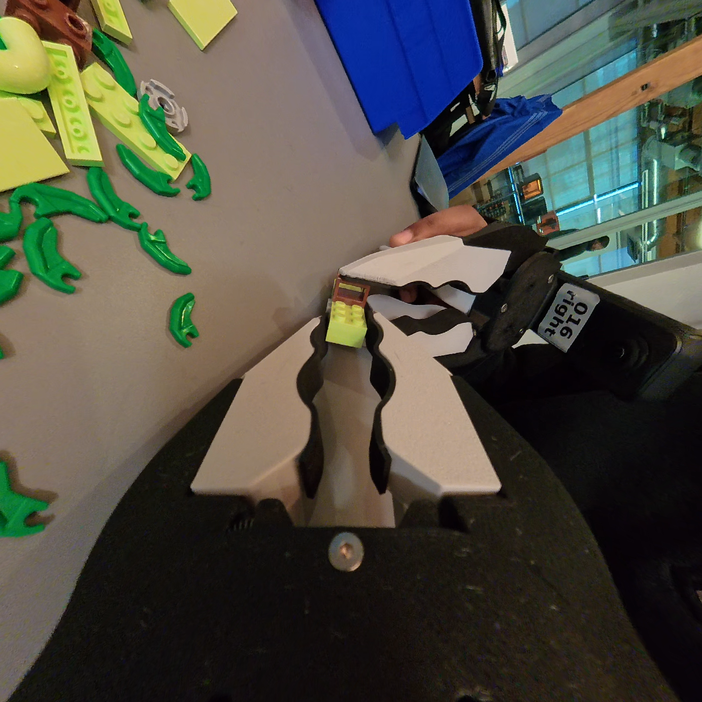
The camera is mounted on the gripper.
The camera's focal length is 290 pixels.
Between the grey table seen at (266, 189) and the lime brick seen at (346, 326), the distance is 0.088 metres.
Relative to the camera, the lime brick seen at (346, 326) sits at a depth of 0.124 metres.
The blue bin seen at (399, 56) is at a depth of 0.247 metres.
Comparing how far pixel (641, 164) and the grey table seen at (266, 189) are from the camera, the nearer is the grey table seen at (266, 189).
From the viewpoint of this photo, pixel (569, 63) is 4.488 metres away.
